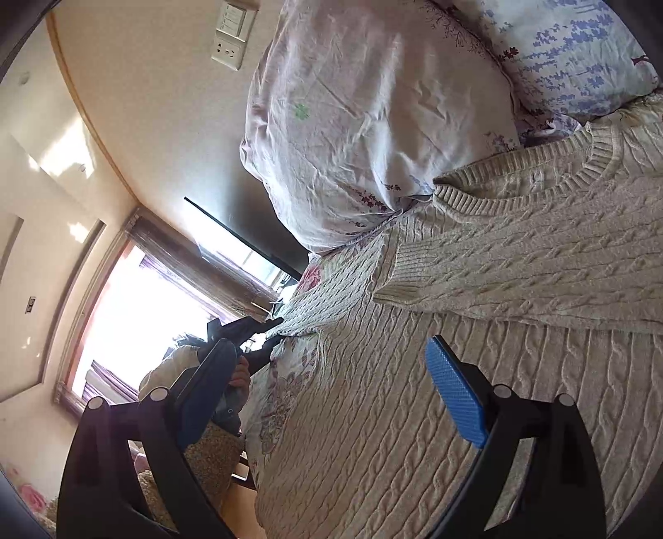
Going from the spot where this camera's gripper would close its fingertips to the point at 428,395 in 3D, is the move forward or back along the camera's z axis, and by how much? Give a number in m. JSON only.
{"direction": "forward", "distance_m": 0.020}

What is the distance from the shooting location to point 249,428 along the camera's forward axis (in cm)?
35.9

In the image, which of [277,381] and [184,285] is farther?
[184,285]

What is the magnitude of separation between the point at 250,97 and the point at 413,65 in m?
0.274

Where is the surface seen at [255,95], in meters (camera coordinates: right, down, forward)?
(-0.118, -0.268, 0.316)

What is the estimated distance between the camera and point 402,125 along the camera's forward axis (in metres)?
0.216

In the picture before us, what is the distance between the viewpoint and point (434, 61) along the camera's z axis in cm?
15.7

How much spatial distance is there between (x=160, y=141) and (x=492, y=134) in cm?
122.4

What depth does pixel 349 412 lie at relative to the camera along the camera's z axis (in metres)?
0.199

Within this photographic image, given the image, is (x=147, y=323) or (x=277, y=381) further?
(x=147, y=323)

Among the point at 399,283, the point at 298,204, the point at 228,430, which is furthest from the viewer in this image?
the point at 298,204

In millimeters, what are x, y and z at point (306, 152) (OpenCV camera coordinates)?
(-33, -159, 322)

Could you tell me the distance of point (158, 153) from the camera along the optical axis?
97.8 centimetres

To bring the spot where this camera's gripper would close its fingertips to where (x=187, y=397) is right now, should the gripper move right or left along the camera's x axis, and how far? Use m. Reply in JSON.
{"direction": "left", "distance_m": 0.047}

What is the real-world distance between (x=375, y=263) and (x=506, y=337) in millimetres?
214

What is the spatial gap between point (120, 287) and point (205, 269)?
146.6 centimetres

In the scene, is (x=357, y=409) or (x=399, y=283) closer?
(x=357, y=409)

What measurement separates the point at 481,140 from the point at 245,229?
3.659ft

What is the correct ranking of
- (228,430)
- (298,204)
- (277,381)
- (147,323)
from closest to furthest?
(228,430), (277,381), (298,204), (147,323)

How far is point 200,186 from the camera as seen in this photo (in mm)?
1058

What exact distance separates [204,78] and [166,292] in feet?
11.277

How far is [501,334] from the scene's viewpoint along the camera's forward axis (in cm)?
13.0

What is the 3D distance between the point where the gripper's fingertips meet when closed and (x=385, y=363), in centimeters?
9.7

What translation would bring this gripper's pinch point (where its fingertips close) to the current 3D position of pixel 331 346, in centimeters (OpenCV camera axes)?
(0.0, 5.2, 15.4)

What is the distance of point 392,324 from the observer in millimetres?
234

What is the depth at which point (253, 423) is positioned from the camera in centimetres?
36.0

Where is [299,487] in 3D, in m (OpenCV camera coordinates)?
(-0.029, 0.206, 0.174)
